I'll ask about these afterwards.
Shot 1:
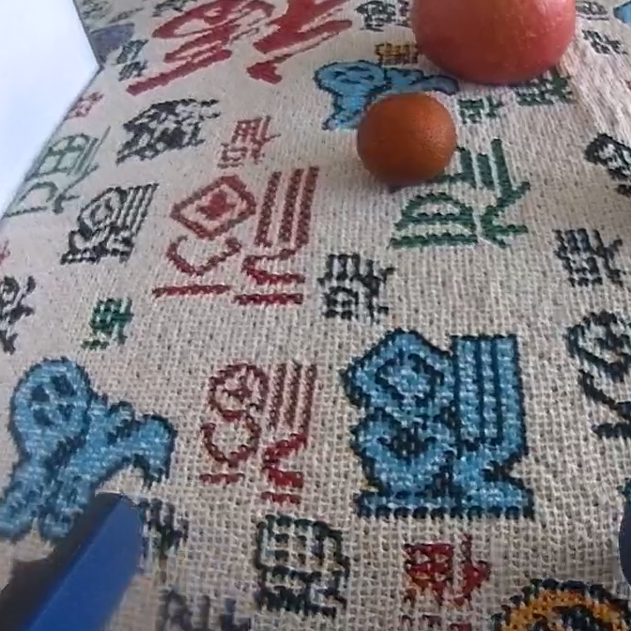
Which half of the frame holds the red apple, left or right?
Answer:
Right.
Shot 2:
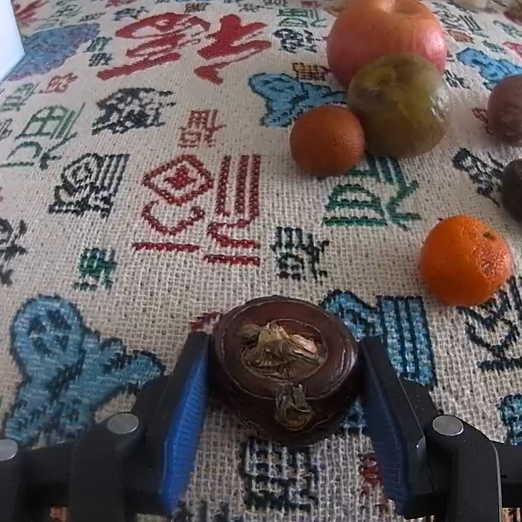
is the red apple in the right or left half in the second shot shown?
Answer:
Right.
